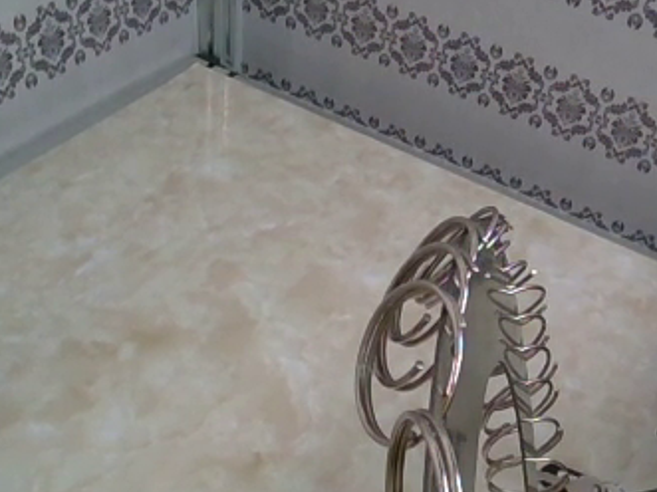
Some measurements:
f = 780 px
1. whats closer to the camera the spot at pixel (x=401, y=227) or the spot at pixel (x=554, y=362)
the spot at pixel (x=554, y=362)
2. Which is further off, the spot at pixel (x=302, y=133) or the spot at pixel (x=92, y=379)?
the spot at pixel (x=302, y=133)
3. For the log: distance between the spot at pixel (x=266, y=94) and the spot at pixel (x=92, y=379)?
roughly 0.408 m
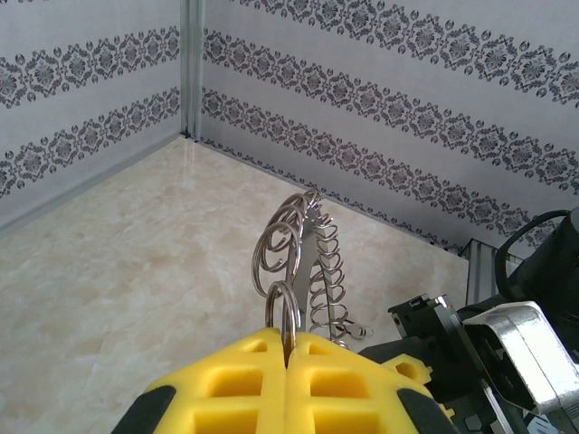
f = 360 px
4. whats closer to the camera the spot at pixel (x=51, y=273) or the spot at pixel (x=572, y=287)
the spot at pixel (x=572, y=287)
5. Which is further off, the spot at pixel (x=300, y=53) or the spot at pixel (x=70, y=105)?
the spot at pixel (x=300, y=53)
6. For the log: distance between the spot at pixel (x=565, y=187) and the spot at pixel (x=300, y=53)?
roughly 0.554 m
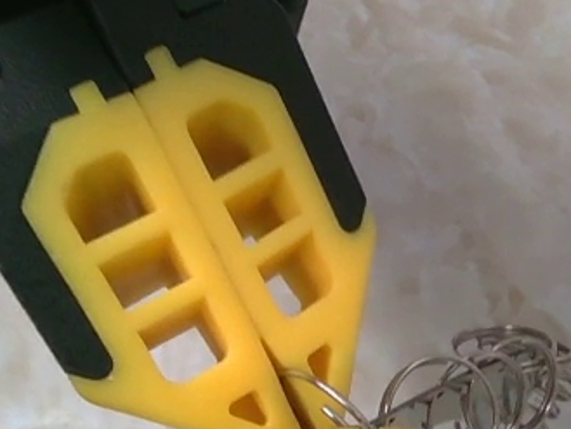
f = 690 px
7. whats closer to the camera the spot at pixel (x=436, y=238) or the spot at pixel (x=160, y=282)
the spot at pixel (x=160, y=282)
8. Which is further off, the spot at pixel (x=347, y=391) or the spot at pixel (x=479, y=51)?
the spot at pixel (x=479, y=51)
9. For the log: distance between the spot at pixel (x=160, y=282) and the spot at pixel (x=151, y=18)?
roughly 0.043 m
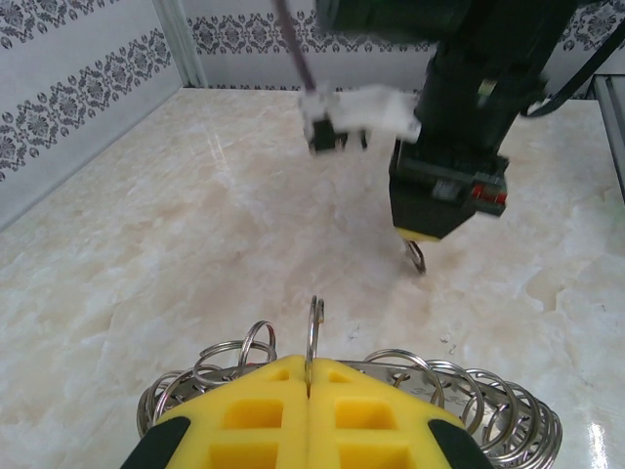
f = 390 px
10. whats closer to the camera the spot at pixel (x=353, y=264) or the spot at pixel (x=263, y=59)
the spot at pixel (x=353, y=264)
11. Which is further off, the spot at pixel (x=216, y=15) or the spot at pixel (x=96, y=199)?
the spot at pixel (x=216, y=15)
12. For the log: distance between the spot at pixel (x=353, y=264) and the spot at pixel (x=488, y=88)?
roughly 0.210 m
